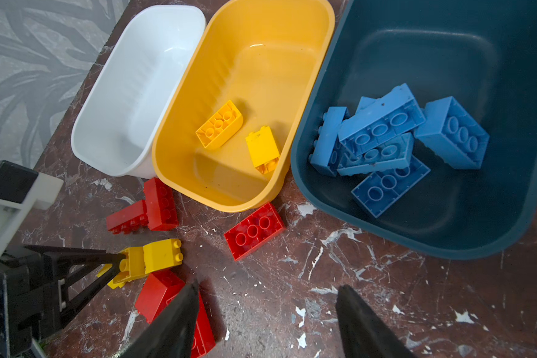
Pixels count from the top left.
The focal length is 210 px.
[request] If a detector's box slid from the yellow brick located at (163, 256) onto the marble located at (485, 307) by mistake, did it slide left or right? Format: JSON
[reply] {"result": "right"}
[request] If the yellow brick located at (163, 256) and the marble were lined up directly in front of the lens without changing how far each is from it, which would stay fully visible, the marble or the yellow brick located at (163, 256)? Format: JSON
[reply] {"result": "the marble"}
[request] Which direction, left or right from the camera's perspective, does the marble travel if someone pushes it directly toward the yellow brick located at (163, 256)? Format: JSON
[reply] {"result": "left"}
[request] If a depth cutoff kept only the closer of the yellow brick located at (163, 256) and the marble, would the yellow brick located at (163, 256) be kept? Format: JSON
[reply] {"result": "no"}
